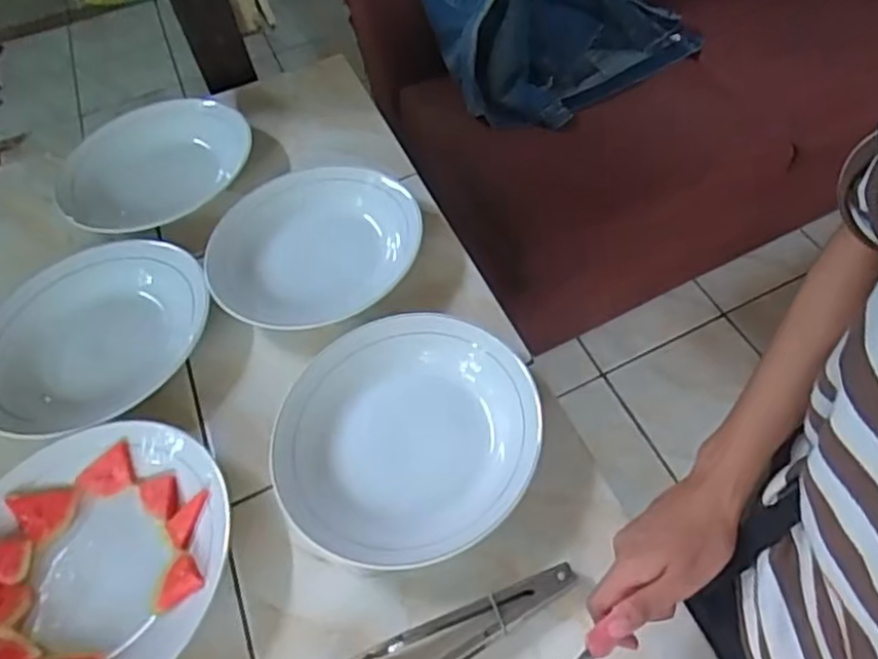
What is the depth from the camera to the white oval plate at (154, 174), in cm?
84.3
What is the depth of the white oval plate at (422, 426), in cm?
60.4
